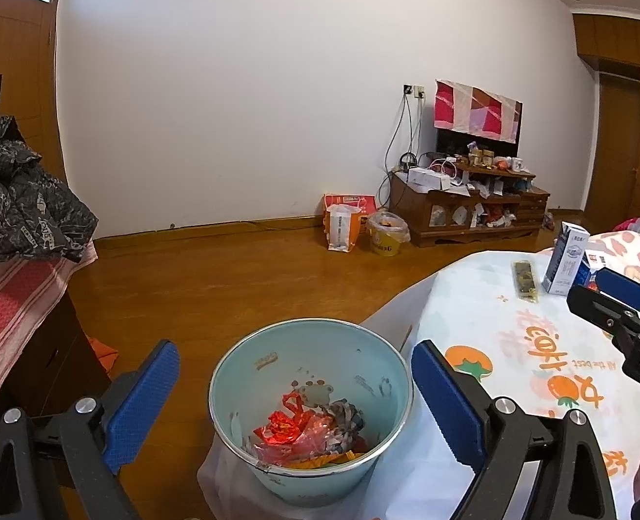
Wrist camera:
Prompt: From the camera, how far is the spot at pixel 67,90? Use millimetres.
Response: That's 1246 millimetres.

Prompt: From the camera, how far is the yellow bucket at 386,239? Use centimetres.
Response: Estimated at 176.3 centimetres.

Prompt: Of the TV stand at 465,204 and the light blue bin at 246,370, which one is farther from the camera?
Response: The TV stand is deeper.

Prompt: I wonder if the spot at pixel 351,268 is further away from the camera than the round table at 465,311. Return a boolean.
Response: True

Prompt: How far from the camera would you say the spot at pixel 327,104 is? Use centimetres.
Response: Approximately 182.3 centimetres.

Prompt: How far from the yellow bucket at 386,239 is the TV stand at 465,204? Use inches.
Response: About 27.5 inches, straight-line.

